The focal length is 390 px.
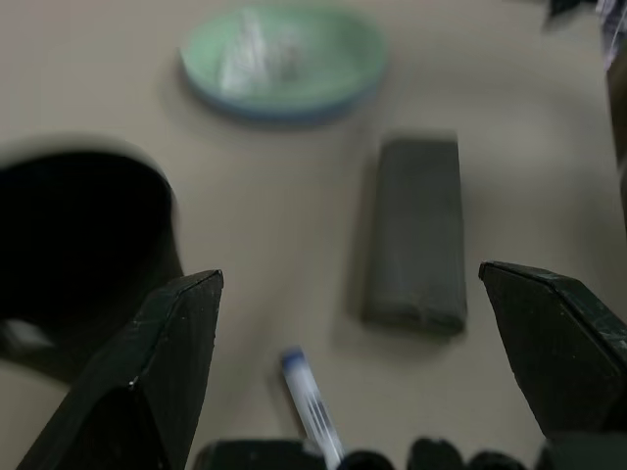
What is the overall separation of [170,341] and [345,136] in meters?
0.290

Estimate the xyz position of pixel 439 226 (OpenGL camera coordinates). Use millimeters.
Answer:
(81, 6, -248)

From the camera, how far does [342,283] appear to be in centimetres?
25.2

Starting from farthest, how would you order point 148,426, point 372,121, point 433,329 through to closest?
point 372,121 > point 433,329 > point 148,426

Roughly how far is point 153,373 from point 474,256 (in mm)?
242

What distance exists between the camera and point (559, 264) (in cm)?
25.8

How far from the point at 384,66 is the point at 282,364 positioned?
317 mm

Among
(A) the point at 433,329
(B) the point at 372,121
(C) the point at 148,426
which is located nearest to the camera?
(C) the point at 148,426

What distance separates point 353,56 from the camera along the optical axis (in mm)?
383

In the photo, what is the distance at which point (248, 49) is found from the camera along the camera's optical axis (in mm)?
382

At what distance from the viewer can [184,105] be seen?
34.7cm

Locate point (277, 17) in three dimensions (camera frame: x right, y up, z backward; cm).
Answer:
(-3.8, 23.8, -41.4)

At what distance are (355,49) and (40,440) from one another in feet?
1.340

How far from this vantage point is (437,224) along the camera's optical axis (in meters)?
0.249

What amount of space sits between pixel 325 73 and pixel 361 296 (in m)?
0.229

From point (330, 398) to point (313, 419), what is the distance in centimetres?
1.6

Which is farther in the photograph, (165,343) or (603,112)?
(603,112)

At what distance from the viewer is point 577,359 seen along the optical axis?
67 mm

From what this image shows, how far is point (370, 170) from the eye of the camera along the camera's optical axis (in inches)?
12.30

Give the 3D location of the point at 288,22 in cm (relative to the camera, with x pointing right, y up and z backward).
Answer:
(-2.7, 23.1, -41.2)

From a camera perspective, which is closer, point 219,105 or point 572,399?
point 572,399

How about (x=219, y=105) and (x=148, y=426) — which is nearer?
(x=148, y=426)

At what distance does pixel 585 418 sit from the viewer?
6.6 centimetres
